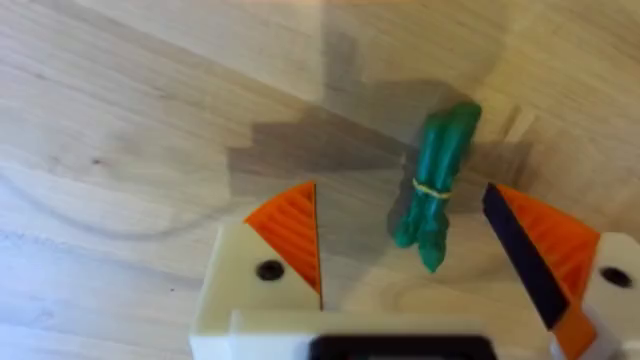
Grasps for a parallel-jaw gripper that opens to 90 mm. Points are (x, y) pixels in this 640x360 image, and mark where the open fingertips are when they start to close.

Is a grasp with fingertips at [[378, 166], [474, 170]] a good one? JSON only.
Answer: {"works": true}

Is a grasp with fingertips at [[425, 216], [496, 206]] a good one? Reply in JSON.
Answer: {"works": false, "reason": "finger_hits_object"}

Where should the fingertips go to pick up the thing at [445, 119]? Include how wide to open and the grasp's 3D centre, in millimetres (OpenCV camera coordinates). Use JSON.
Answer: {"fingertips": [[391, 181], [457, 183]], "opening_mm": 41, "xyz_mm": [64, -1, 218]}

